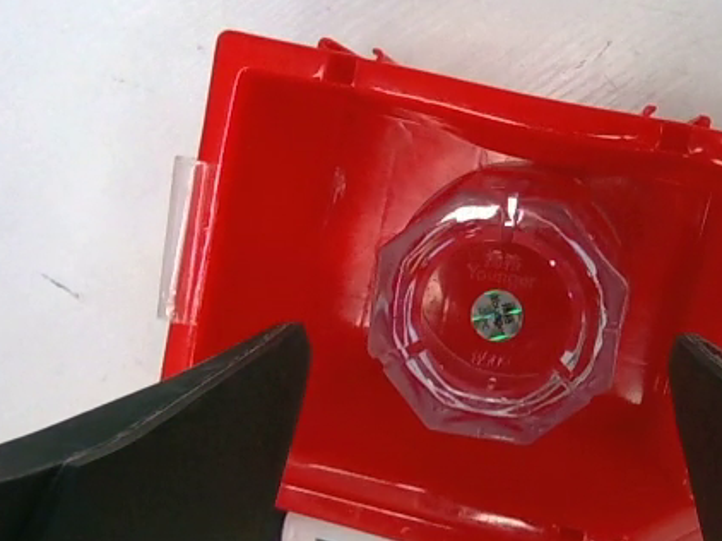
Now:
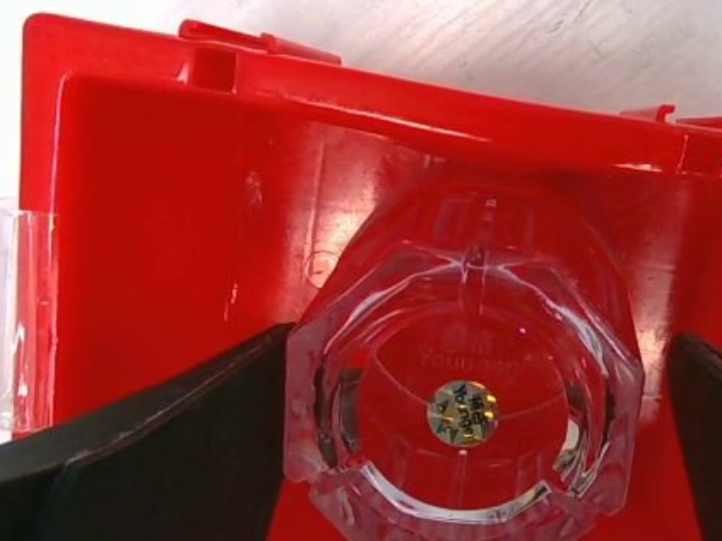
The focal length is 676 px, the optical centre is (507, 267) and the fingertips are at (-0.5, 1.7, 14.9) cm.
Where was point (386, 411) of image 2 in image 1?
[442, 311]
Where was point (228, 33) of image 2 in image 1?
[348, 49]
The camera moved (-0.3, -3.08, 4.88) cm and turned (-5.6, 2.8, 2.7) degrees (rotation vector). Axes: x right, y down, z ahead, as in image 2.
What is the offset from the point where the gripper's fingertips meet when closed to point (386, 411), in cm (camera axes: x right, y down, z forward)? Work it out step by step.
Match in image 1: (442, 311)
Lens distortion: small
Corrected for the turn = (442, 311) rotated by (5.6, -2.8, -2.7) degrees = (409, 249)
Shift in y = 249 - 411 = -162 px
Pixels from centre = 249 - 267 = -18 px
Depth = (focal length * move down - pixels from centre * move ahead) / shift = (676 * (-3.08) - (-18) * 4.88) / (-162) = (-2082.08 - (-87.84)) / (-162) = -1994.24 / (-162) = 12.3 cm
Right of the camera = (x - centre x) * depth / focal length = (386 - 507) * 12.3 / 676 = -2.2 cm
Down from the camera = (y - centre y) * depth / focal length = (411 - 267) * 12.3 / 676 = 2.6 cm
Offset = (right, down, depth) - fingertips = (-2.2, 2.6, 12.3) - (-0.5, 1.7, 14.9) = (-1.7, 0.9, -2.6) cm
If I closed now, would that point be between the fingertips? maybe
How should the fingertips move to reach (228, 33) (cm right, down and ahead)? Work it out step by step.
Match in image 1: (348, 49)
Lens distortion: small
Corrected for the turn = (348, 49) rotated by (5.6, -2.8, -2.7) degrees = (294, -21)
Shift in x = 294 - 228 = 66 px
Pixels from centre = 294 - 507 = -213 px
Depth = (focal length * move right - pixels from centre * move ahead) / shift = (676 * (-0.3) - (-213) * 4.88) / 66 = (-202.8 - (-1039.44)) / 66 = 836.64 / 66 = 12.7 cm
Right of the camera = (x - centre x) * depth / focal length = (228 - 507) * 12.7 / 676 = -5.2 cm
Down from the camera = (y - centre y) * depth / focal length = (33 - 267) * 12.7 / 676 = -4.4 cm
Offset = (right, down, depth) - fingertips = (-5.2, -4.4, 12.7) - (-0.5, 1.7, 14.9) = (-4.7, -6.1, -2.2) cm
If I closed now, would that point be between the fingertips? no
